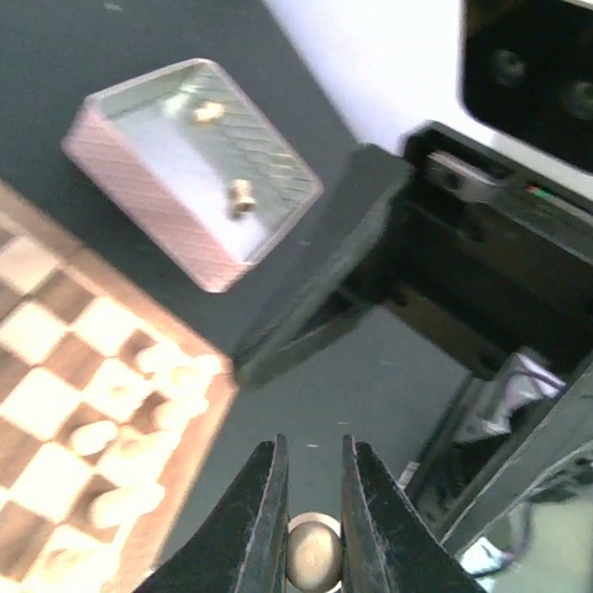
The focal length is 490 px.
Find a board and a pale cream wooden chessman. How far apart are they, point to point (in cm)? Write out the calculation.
Board: pixel (32, 332), depth ≈ 27.5 cm
Pale cream wooden chessman: pixel (120, 505), depth ≈ 25.0 cm
Gap in the image plane ≈ 10.7 cm
Depth gap = 27.5 - 25.0 = 2.5 cm
Total distance = √(gap in the image plane² + depth gap²) = √(10.7² + 2.5²) = 11.0 cm
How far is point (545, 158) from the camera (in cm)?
15.0
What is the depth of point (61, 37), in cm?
42.1
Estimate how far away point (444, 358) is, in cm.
61.7
